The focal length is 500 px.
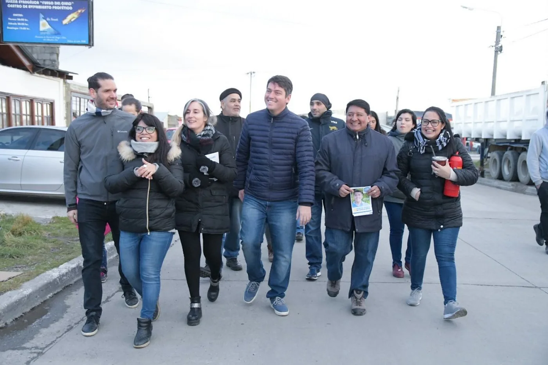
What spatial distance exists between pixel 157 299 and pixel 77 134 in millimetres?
1452

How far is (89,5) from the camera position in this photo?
1468 centimetres

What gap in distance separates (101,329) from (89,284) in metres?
0.39

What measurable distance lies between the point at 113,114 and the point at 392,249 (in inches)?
134

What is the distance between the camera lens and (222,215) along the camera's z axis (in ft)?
13.8

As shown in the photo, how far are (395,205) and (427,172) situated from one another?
1245mm

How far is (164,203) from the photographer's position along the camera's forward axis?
379cm

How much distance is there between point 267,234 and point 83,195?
299cm

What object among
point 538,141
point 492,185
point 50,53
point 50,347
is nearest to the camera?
point 50,347

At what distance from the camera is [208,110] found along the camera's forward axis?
4262 millimetres

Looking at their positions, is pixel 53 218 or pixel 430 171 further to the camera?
pixel 53 218

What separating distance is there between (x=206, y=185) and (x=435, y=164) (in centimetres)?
196

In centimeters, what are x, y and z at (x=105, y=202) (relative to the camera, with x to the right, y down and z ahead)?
(-135, 16, 398)

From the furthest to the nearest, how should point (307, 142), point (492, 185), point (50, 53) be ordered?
1. point (50, 53)
2. point (492, 185)
3. point (307, 142)

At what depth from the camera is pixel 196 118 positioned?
414 cm

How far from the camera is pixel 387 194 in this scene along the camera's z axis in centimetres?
433

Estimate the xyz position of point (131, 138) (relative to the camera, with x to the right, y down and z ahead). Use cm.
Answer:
(-110, -34, 387)

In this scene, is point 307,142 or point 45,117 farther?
point 45,117

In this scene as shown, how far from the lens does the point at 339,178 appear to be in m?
4.43

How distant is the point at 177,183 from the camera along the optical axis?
3.76 meters

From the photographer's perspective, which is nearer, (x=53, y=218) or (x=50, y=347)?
(x=50, y=347)

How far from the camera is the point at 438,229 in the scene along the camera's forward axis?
4371mm

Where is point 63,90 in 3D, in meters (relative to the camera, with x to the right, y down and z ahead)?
(-8.22, -3.58, 19.47)
